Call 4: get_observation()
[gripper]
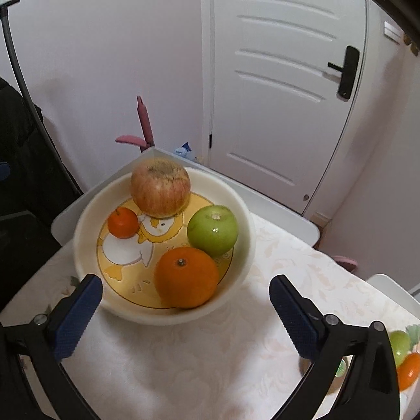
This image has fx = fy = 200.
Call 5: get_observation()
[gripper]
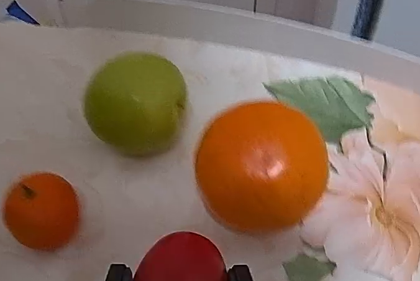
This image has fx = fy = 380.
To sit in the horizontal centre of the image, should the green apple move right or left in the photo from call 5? Right.
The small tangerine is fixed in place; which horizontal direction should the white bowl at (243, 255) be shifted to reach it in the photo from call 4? Left.
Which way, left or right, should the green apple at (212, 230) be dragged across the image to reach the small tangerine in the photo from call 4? Left.
